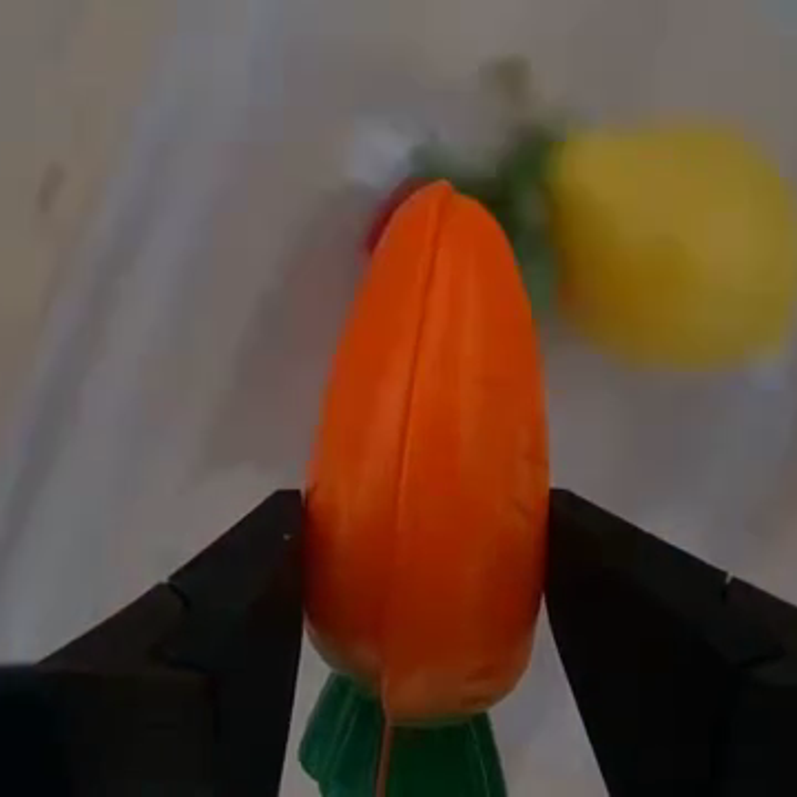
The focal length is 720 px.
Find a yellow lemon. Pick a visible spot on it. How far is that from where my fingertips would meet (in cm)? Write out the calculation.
Where the fingertips would meet: pixel (425, 531), depth ≈ 11.0 cm
Yellow lemon: pixel (676, 211), depth ≈ 11.3 cm
Forward = object depth − fingertip depth = 11.3 − 11.0 = 0.3 cm
Right of the fingertips ≈ 4.0 cm
Down from the fingertips ≈ -5.0 cm
Distance = √(forward² + right² + down²) = √(0.3² + 4.0² + (-5.0)²) = 6.4 cm
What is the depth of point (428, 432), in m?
0.090
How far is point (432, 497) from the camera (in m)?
0.089
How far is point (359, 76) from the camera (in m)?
0.139
